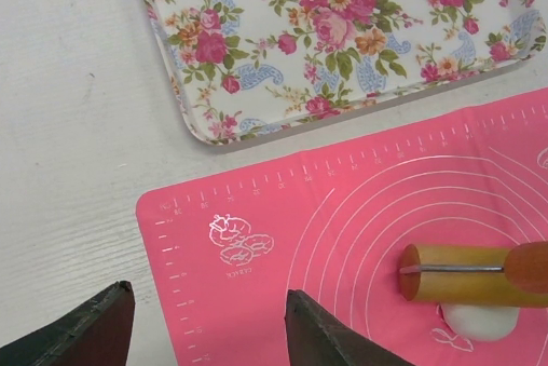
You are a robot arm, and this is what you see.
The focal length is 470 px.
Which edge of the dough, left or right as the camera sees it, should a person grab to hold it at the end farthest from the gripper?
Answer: right
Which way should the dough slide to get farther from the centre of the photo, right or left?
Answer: right
